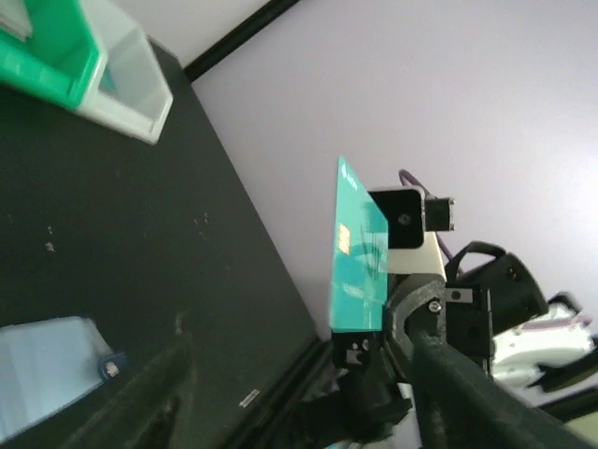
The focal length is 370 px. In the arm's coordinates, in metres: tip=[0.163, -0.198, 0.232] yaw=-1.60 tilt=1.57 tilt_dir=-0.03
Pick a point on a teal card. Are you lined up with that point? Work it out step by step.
Teal card: at (360, 273)
Where the gripper would land if it went straight down: below the image
Offset right in the image ≈ 0.017 m
Offset up in the image ≈ 0.048 m
Image right, in the arm's axes = (cos(yaw), sin(yaw)) = (cos(-1.60), sin(-1.60)) = (-0.029, -1.000)
Image up, in the arm's axes = (-sin(yaw), cos(yaw)) = (1.000, -0.029)
Move = offset right · image right + offset up · image up = 0.017 · (-0.029, -1.000) + 0.048 · (1.000, -0.029) = (0.048, -0.018) m
Target = tip + move = (0.163, -0.198) + (0.048, -0.018) = (0.211, -0.216) m
Distance to move = √(0.048² + (-0.018)²) = 0.051 m
Lined up (within 0.02 m)? 0.051 ≥ 0.02, so no
